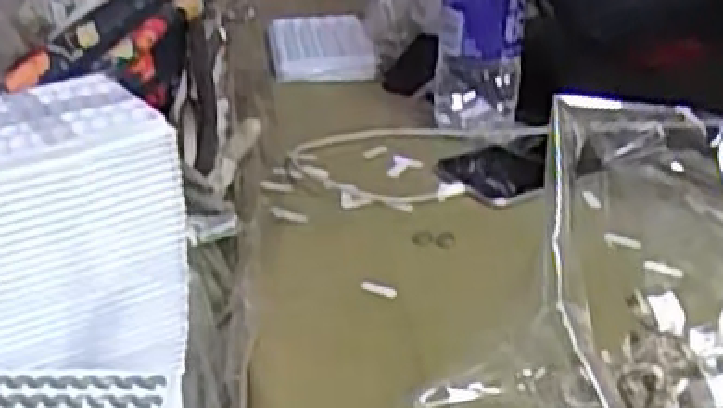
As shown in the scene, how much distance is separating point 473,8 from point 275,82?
7.88 inches

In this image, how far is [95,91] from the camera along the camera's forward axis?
24.07 inches

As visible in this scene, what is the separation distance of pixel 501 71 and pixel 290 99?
0.629ft

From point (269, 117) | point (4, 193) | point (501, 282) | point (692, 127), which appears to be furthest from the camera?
point (269, 117)

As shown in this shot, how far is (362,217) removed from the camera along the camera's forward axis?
2.483 ft

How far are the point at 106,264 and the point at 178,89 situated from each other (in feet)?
0.907

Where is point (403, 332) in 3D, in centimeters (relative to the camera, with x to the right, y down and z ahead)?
(2.3, 7.3, 63.0)

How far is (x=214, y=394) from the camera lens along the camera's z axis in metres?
0.607

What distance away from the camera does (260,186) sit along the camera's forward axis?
2.589ft

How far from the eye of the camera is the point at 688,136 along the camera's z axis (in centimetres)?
45.6

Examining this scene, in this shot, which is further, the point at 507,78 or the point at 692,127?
the point at 507,78

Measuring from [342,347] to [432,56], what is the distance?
1.110ft

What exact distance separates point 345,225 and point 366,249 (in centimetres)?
4.3

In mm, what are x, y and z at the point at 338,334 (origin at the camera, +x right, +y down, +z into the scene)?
(-13, 74, 628)

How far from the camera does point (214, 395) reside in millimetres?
607

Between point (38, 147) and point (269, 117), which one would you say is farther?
point (269, 117)

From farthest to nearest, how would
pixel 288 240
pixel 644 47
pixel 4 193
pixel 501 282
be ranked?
pixel 644 47
pixel 288 240
pixel 501 282
pixel 4 193

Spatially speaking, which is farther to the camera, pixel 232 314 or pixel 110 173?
pixel 232 314

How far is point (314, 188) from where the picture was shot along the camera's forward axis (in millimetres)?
783

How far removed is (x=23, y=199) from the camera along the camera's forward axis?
0.555 m

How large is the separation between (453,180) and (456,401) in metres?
0.257

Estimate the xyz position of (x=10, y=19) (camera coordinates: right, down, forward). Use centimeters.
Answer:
(-33.1, -17.4, 102.6)

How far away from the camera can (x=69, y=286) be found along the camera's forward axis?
0.580 metres
